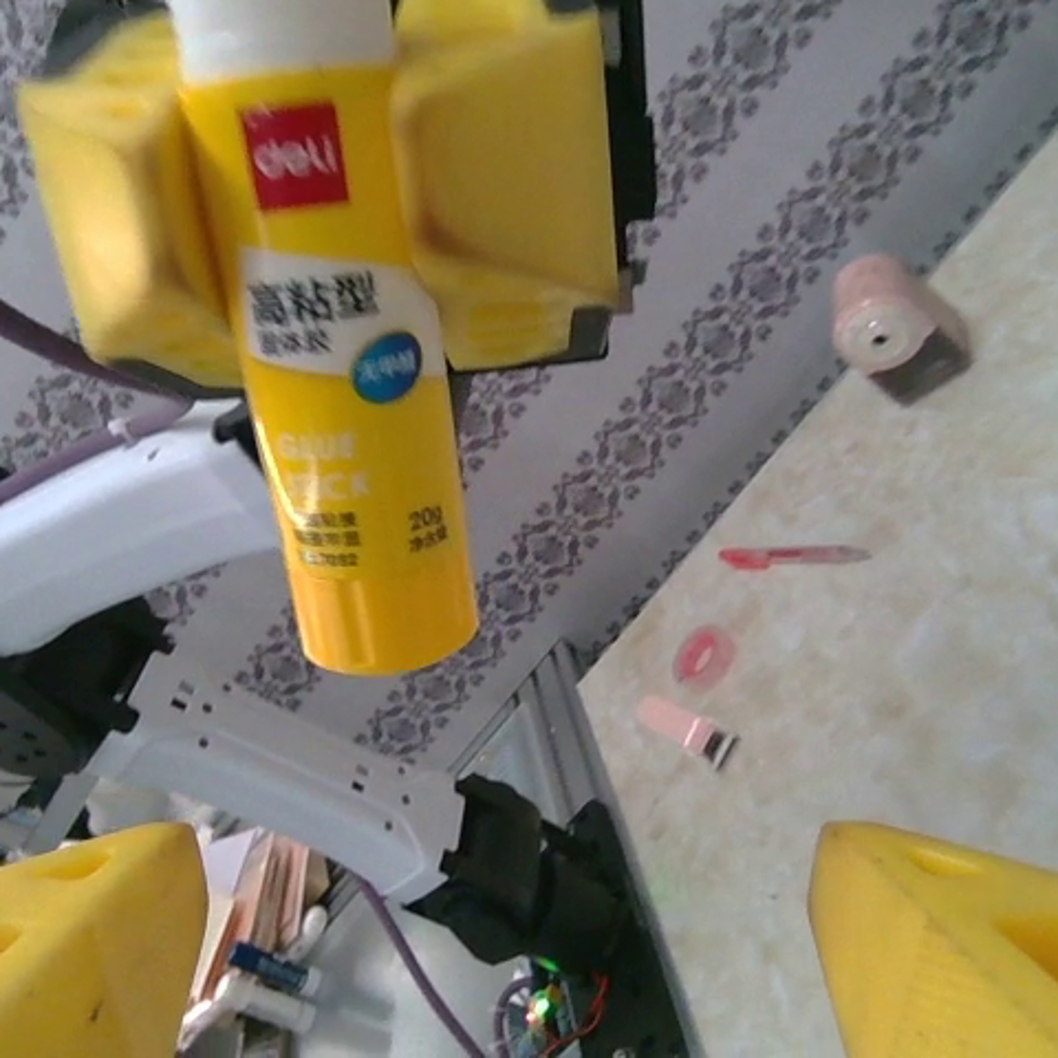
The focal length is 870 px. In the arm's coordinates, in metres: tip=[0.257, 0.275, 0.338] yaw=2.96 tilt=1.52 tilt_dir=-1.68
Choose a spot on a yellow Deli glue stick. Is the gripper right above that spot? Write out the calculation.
Yellow Deli glue stick: pixel (289, 78)
Going straight down, the gripper lands: right of the image
Gap right in the image ≈ 0.044 m, after correcting for the viewing angle (in raw pixels, the point is left of the landing spot)
Gap up in the image ≈ 0.038 m
Image right, in the arm's axes = (cos(yaw), sin(yaw)) = (cos(2.96), sin(2.96)) = (-0.984, 0.181)
Image up, in the arm's axes = (-sin(yaw), cos(yaw)) = (-0.181, -0.984)
Move = gap right × image right + gap up × image up = 0.044 × (-0.984, 0.181) + 0.038 × (-0.181, -0.984) = (-0.050, -0.029) m
New position = tip + move = (0.257, 0.275) + (-0.050, -0.029) = (0.207, 0.246) m
Length of the move = √((-0.050)² + (-0.029)²) = 0.058 m
Lined up (within 0.02 m)? 0.058 ≥ 0.02, so no
